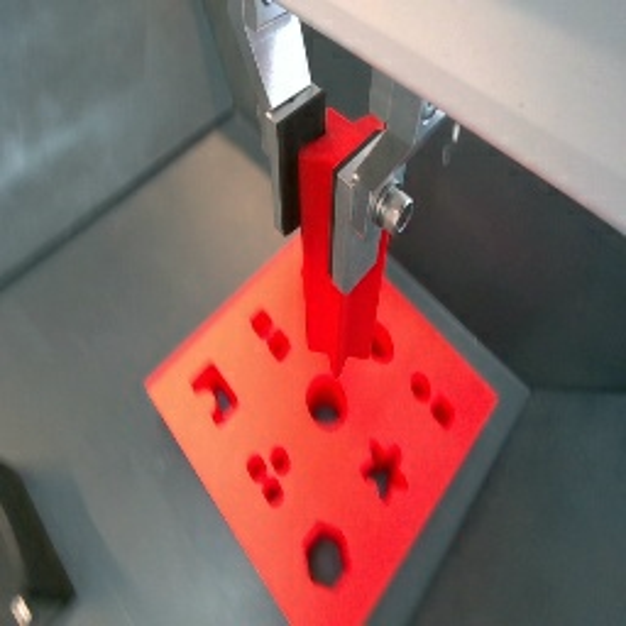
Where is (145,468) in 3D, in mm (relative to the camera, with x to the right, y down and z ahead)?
(-155, 113, 367)

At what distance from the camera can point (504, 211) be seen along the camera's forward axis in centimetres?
35.2

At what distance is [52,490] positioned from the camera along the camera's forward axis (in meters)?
0.357

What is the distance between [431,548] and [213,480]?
20.1cm

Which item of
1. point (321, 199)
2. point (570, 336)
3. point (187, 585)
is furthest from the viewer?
point (570, 336)

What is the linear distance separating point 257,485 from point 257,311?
12.7 cm

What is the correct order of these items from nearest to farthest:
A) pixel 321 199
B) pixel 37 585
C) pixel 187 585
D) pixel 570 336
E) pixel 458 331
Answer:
pixel 321 199 → pixel 37 585 → pixel 187 585 → pixel 570 336 → pixel 458 331

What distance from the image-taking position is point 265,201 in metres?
0.509

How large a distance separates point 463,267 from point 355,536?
0.242 metres

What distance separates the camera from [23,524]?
12.25 inches

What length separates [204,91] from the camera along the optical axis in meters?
0.554

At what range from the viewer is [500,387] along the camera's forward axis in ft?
1.348

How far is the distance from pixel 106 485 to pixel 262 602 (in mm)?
169

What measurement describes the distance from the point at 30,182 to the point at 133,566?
35.7 cm

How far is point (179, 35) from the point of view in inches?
20.89

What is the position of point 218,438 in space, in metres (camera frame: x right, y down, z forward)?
(-0.075, 0.082, 0.329)

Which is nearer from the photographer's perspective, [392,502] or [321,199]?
[321,199]

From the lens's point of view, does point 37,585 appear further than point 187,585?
No

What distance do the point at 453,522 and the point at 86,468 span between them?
352mm

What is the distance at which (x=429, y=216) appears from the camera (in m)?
0.417

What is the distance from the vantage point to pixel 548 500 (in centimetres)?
31.3

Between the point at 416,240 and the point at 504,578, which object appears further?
the point at 416,240

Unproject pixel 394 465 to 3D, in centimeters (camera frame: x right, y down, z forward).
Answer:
(7.8, 10.1, 33.5)
